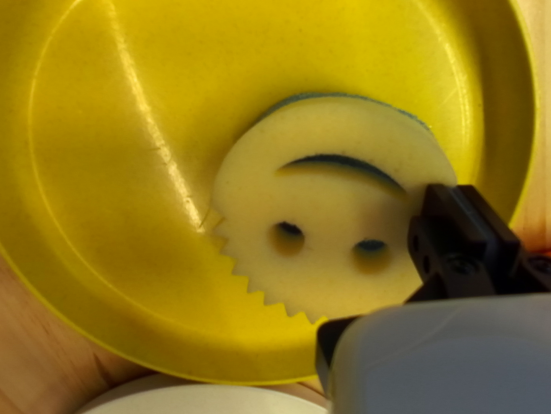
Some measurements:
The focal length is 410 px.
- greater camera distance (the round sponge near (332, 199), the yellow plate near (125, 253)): yellow plate
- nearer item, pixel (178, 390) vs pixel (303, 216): pixel (303, 216)
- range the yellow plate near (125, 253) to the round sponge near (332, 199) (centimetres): 12.4
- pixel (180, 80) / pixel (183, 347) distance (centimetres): 15.2
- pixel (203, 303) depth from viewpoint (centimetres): 23.9
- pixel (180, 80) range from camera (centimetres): 18.4
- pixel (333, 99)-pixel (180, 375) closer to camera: pixel (333, 99)
